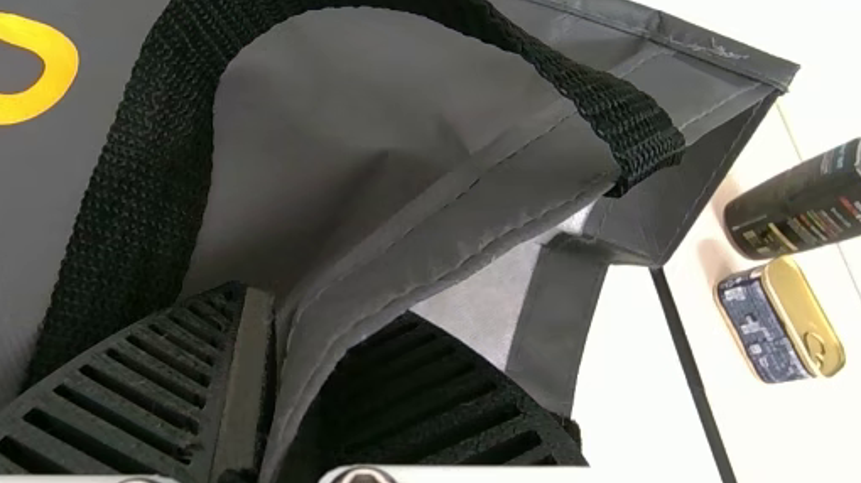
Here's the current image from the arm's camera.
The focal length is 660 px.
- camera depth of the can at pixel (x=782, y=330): 51.5 centimetres
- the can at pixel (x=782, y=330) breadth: 6.8 centimetres
